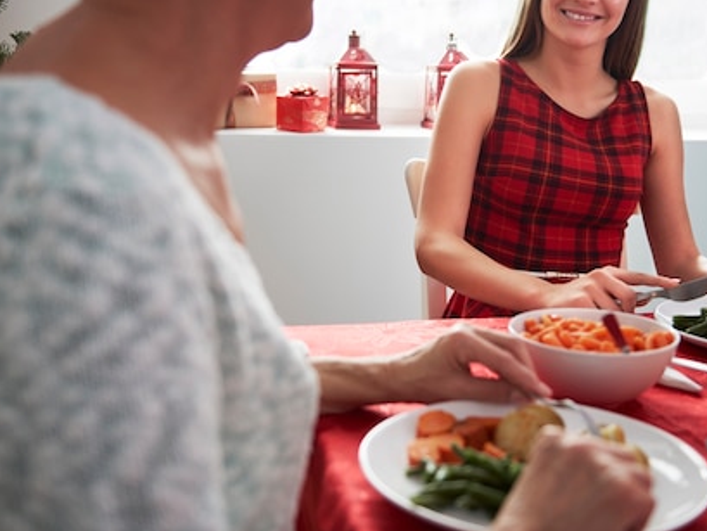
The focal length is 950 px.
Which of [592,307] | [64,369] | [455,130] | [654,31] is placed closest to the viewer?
[64,369]

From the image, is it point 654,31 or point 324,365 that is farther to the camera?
point 654,31

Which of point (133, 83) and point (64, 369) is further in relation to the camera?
point (133, 83)

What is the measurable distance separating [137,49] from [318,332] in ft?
2.59

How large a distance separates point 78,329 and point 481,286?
124 cm

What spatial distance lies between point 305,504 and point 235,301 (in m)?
0.46

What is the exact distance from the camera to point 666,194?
81.7 inches

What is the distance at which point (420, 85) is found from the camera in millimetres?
2819

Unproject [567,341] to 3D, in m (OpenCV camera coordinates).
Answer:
(0.24, 0.09, 1.08)

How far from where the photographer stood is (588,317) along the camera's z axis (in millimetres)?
1217

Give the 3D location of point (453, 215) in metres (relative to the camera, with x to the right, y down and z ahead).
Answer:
(0.20, -0.10, 1.85)

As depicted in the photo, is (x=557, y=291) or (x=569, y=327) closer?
(x=569, y=327)

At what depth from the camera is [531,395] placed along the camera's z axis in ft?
3.34

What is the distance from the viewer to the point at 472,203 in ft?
6.59

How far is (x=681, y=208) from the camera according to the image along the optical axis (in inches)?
81.3

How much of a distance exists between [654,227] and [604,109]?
0.95 ft

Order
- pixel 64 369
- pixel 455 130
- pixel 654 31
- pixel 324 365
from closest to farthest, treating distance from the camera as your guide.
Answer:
pixel 64 369
pixel 324 365
pixel 455 130
pixel 654 31

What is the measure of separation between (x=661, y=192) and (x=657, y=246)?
12 centimetres

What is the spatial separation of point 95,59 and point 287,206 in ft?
6.36

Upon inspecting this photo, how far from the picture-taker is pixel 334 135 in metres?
2.53

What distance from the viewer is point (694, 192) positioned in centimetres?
278

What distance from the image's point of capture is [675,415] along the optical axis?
1.06m

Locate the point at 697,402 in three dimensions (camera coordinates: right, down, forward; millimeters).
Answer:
(404, 161, 1108)
